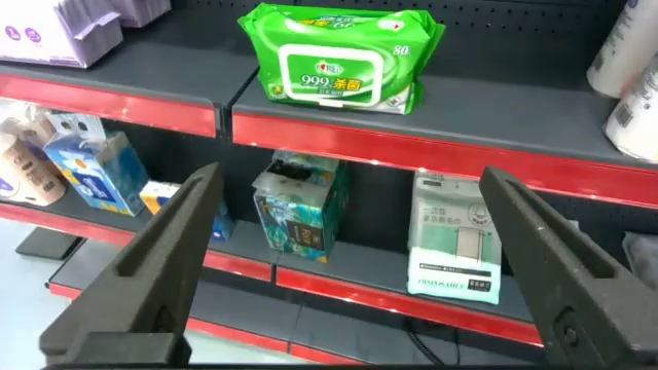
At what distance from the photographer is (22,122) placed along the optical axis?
74.3 centimetres

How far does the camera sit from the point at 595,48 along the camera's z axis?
0.515 metres

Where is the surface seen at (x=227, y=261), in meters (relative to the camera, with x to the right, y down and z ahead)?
(-0.221, 0.151, 0.720)

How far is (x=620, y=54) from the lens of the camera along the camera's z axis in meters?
0.398

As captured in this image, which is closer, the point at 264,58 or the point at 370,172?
the point at 264,58

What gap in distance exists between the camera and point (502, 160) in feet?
1.229

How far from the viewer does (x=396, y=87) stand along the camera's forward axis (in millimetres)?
377

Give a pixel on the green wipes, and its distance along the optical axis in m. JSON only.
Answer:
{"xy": [340, 57], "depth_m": 0.357}

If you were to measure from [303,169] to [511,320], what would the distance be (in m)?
0.482

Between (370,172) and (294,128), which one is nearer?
(294,128)

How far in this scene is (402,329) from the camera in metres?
0.978

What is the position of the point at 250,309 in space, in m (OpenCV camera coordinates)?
(-0.237, 0.347, 0.985)

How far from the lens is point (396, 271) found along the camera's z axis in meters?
0.704

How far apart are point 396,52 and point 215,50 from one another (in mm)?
307

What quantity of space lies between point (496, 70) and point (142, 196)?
0.657 meters

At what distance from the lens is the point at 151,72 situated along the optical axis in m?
0.471

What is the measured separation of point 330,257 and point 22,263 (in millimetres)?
1199

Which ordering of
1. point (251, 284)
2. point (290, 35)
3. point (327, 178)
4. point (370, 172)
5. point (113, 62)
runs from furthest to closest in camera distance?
1. point (251, 284)
2. point (370, 172)
3. point (327, 178)
4. point (113, 62)
5. point (290, 35)
